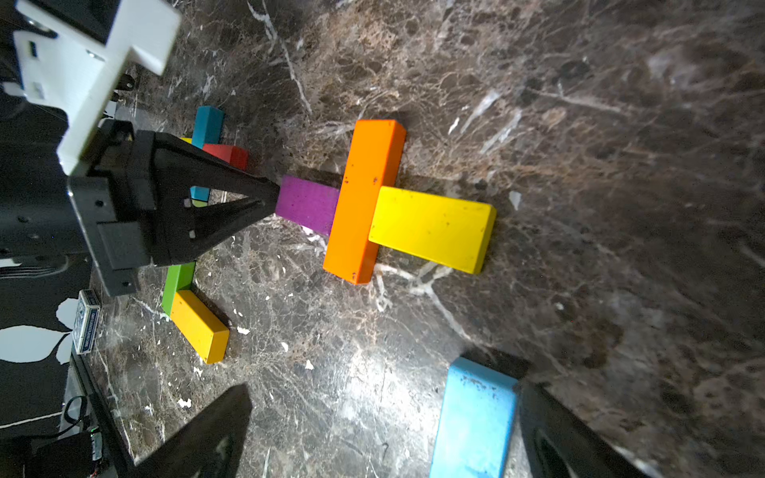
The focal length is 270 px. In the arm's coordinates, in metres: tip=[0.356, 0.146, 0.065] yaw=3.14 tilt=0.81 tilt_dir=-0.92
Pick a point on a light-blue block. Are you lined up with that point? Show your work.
Light-blue block: at (476, 417)
Going straight down, the gripper lands at: (436, 363)
Error right in the image ≈ 0.023 m
Error up in the image ≈ -0.014 m
Image right, in the arm's axes = (cos(yaw), sin(yaw)) = (cos(3.14), sin(3.14)) = (-1.000, 0.002)
Image up, in the arm's axes = (-sin(yaw), cos(yaw)) = (-0.002, -1.000)
Move = error right × image right + error up × image up = 0.023 × (-1.000, 0.002) + (-0.014) × (-0.002, -1.000) = (-0.023, 0.014) m
New position = tip + move = (0.356, 0.146) + (-0.023, 0.014) = (0.333, 0.160) m
Length of the move = √((-0.023)² + 0.014²) = 0.027 m
Lined up (within 0.02 m)? 0.027 ≥ 0.02, so no
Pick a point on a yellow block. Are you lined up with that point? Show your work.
Yellow block: at (430, 227)
Going straight down, the gripper lands at: (436, 363)
Error right in the image ≈ 0.006 m, after correcting for the viewing angle (in raw pixels, the point is left of the landing spot)
Error up in the image ≈ 0.064 m
Image right, in the arm's axes = (cos(yaw), sin(yaw)) = (cos(3.14), sin(3.14)) = (-1.000, 0.002)
Image up, in the arm's axes = (-sin(yaw), cos(yaw)) = (-0.002, -1.000)
Move = error right × image right + error up × image up = 0.006 × (-1.000, 0.002) + 0.064 × (-0.002, -1.000) = (-0.006, -0.064) m
New position = tip + move = (0.356, 0.146) + (-0.006, -0.064) = (0.350, 0.082) m
Length of the move = √((-0.006)² + (-0.064)²) = 0.064 m
Lined up (within 0.02 m)? 0.064 ≥ 0.02, so no
